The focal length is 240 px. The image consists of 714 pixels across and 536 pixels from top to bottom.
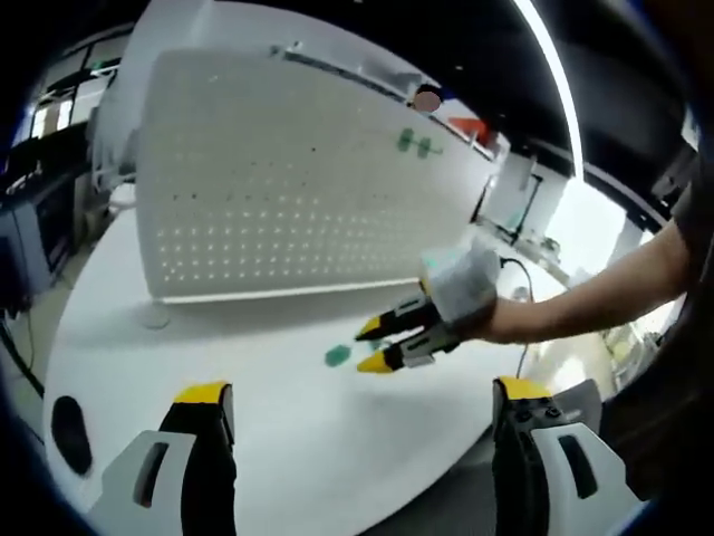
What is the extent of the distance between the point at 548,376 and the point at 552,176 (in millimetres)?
5335

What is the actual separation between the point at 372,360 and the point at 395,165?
1.023 ft

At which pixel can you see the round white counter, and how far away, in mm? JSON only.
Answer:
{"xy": [278, 448], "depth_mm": 195}

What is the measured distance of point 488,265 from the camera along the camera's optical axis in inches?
7.10

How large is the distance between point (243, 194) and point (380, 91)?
280.7 centimetres

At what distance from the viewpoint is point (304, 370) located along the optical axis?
0.299 metres

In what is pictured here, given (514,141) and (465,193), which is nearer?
(465,193)

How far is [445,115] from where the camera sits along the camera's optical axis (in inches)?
124.66

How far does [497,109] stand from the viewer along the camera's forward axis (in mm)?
2918

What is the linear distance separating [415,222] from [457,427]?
1.309 ft

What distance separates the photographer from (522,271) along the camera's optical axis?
116.5 centimetres

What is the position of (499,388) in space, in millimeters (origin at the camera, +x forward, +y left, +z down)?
(91, -68, 56)

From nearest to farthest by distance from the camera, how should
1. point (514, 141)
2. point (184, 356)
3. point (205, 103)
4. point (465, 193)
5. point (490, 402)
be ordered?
point (205, 103), point (184, 356), point (490, 402), point (465, 193), point (514, 141)

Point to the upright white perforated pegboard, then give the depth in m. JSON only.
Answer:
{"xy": [289, 190], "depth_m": 0.313}

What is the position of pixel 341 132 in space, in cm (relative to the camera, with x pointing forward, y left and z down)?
(29.7, 2.7, -20.1)

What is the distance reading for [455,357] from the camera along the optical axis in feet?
1.337

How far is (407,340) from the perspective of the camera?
256 mm

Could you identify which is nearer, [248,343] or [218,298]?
[248,343]

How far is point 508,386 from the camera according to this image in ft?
0.281
